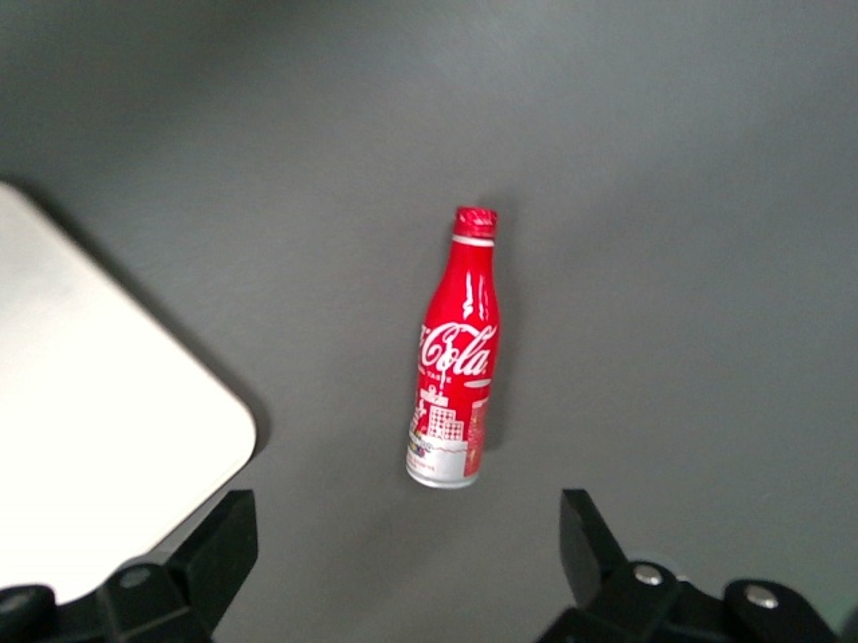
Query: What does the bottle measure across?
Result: 4.9 centimeters
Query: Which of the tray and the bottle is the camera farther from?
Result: the tray
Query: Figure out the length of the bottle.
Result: 18.3 centimeters
